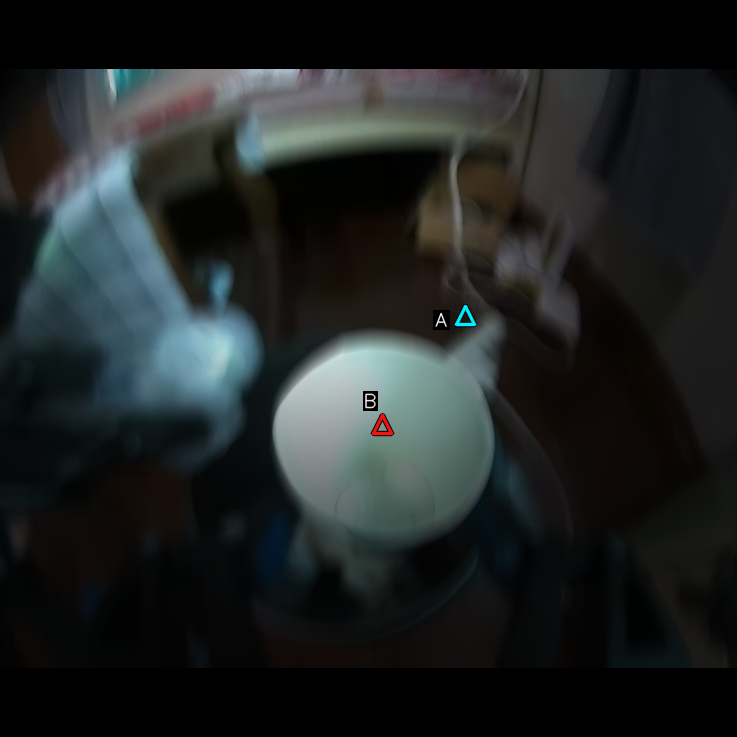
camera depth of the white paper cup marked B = 13.4 cm
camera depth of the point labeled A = 59.7 cm
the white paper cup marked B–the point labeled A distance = 52.0 cm
